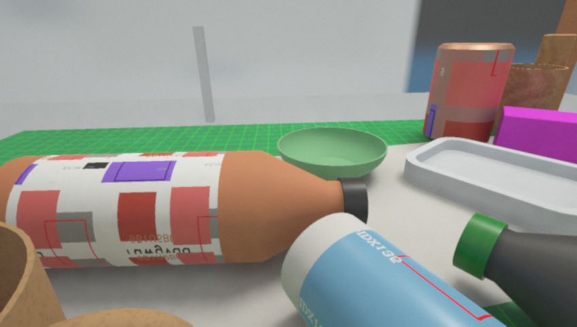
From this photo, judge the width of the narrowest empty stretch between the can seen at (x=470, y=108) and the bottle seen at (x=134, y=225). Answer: 210 mm
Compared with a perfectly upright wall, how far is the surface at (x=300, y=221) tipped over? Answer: 6 degrees
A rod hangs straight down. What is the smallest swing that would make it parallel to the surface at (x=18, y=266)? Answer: 2 degrees
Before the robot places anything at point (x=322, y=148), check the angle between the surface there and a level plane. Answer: 37 degrees
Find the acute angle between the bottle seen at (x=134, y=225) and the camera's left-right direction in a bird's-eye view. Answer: 1 degree
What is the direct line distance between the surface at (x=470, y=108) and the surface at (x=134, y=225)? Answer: 336 mm
